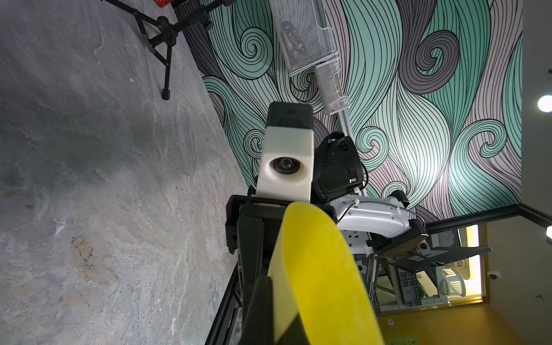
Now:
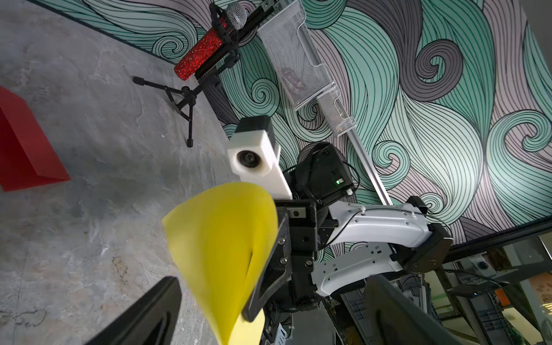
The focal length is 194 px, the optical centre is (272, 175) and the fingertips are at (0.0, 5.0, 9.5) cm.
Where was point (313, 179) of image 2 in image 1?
[326, 173]
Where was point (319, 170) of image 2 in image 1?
[334, 165]
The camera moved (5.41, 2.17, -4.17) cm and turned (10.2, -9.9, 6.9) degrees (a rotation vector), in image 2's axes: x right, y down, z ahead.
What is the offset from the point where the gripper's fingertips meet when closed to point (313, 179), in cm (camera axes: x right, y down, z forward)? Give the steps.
Match in image 1: (326, 173)
Lens distortion: small
Without the rotation = (326, 173) rotated by (-10.2, 9.9, -6.9) degrees = (367, 200)
Parallax in x = 367 − 313 = 54 px
Pixels from centre = 367 − 272 = 95 px
Depth = (focal length × move right − pixels from centre × move ahead) ÷ parallax = (194 × 5.41 − 95 × (-4.17)) ÷ 54 = (1049.54 − (-396.15)) ÷ 54 = 1445.69 ÷ 54 = 26.8 cm
Right of the camera = (x − centre x) × depth ÷ focal length = (313 − 272) × 26.8 ÷ 194 = 5.7 cm
Down from the camera = (y − centre y) × depth ÷ focal length = (179 − 175) × 26.8 ÷ 194 = 0.6 cm
From the fingertips = (right, down, depth) − fingertips = (5.7, 0.6, 26.8) − (0.0, 5.0, 9.5) = (5.7, -4.4, 17.3) cm
Between the fingers? no
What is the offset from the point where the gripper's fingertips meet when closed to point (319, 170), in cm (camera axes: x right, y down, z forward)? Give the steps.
Match in image 1: (334, 165)
Lens distortion: small
Without the rotation = (334, 165) rotated by (-10.2, 9.9, -6.9) degrees = (374, 190)
Parallax in x = 374 − 319 = 55 px
Pixels from centre = 374 − 272 = 102 px
Depth = (focal length × move right − pixels from centre × move ahead) ÷ parallax = (194 × 5.41 − 102 × (-4.17)) ÷ 55 = (1049.54 − (-425.34)) ÷ 55 = 1474.88 ÷ 55 = 26.8 cm
Right of the camera = (x − centre x) × depth ÷ focal length = (319 − 272) × 26.8 ÷ 194 = 6.5 cm
Down from the camera = (y − centre y) × depth ÷ focal length = (170 − 175) × 26.8 ÷ 194 = -0.7 cm
From the fingertips = (right, down, depth) − fingertips = (6.5, -0.7, 26.8) − (0.0, 5.0, 9.5) = (6.5, -5.7, 17.3) cm
Between the fingers? no
